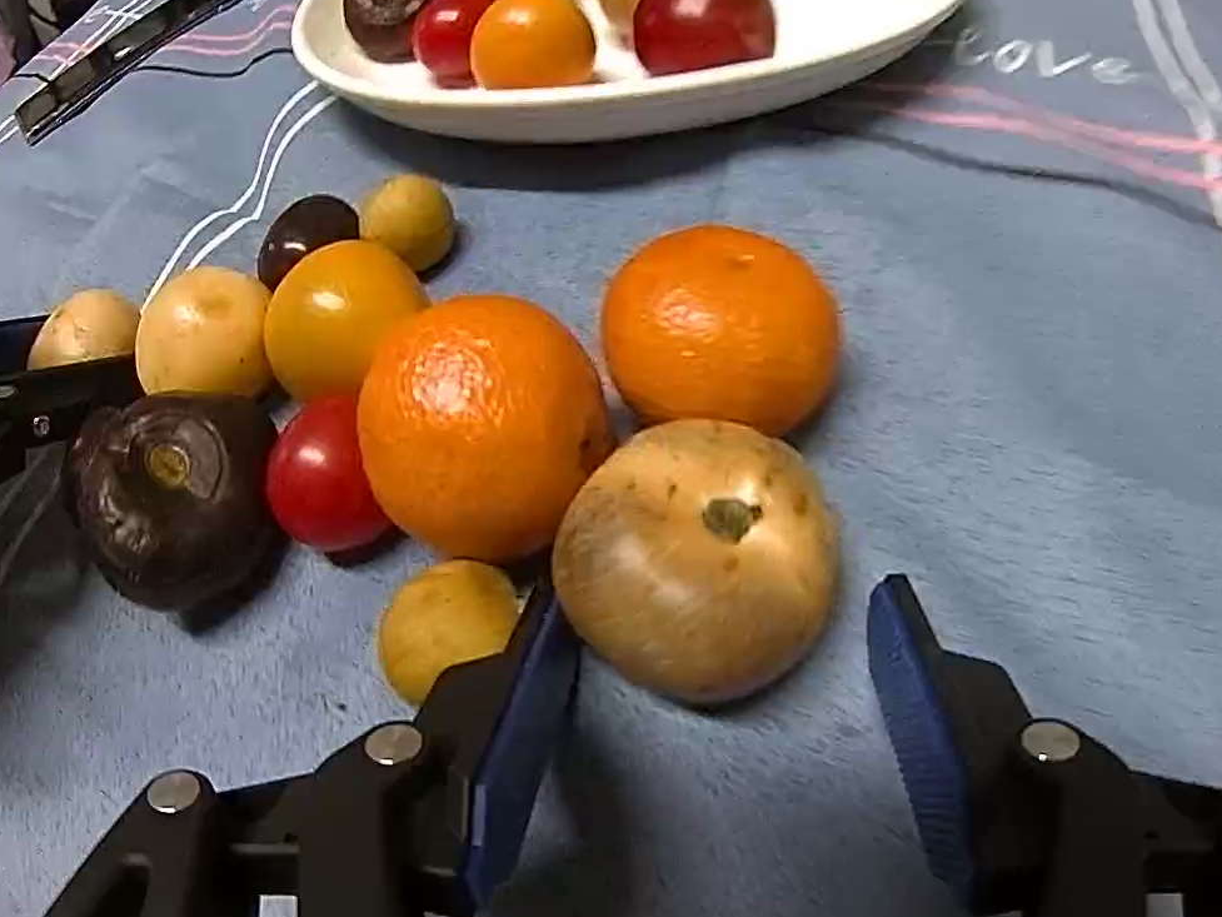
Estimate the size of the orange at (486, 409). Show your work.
Actual size ≈ 4.2 cm
Opposite edges: (406, 531), (550, 314)
Size in the image = √((550 − 406)² + (531 − 314)²) = 260 px
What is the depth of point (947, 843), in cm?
6.7
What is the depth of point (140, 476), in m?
0.11
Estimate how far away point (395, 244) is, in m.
0.17
